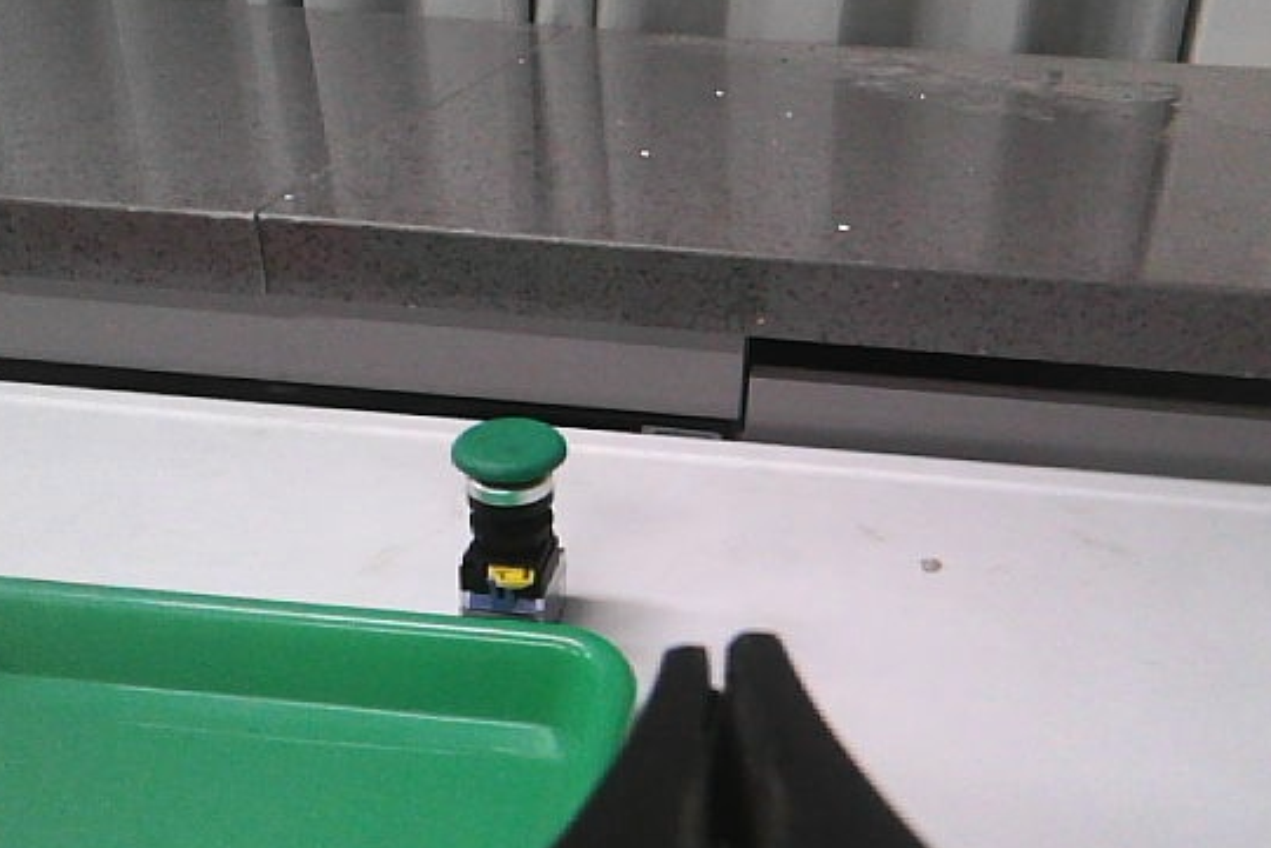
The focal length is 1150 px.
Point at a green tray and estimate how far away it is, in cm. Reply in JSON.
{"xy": [236, 797], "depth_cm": 34.1}
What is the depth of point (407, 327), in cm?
55.4
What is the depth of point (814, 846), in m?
0.076
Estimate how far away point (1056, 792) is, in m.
0.362
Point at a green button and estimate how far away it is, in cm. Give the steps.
Pixel: (501, 452)
Opposite edges: (452, 452), (565, 452)
Apparent size = 565 - 452 = 113 px
Actual size: about 3.7 cm
Depth = focal length * actual size / apparent size = 1150 * 3.7 / 113 = 37.7 cm
